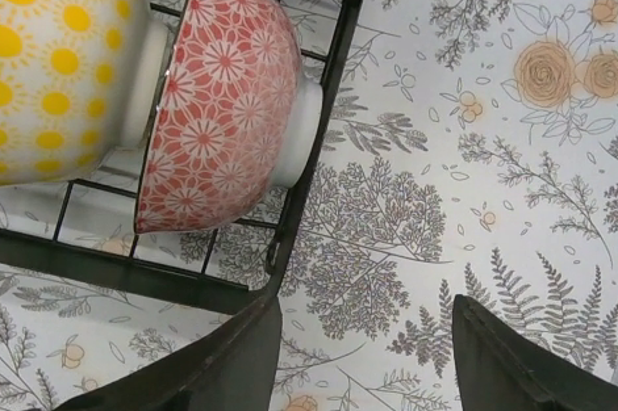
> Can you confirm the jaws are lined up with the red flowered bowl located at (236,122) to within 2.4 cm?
No
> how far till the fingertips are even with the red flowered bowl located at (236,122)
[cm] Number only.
5.9
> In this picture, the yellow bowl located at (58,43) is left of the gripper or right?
left
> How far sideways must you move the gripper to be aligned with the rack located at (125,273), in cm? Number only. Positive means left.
11.0
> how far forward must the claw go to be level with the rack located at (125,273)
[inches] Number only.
2.3
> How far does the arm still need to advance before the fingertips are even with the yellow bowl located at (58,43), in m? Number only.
0.069
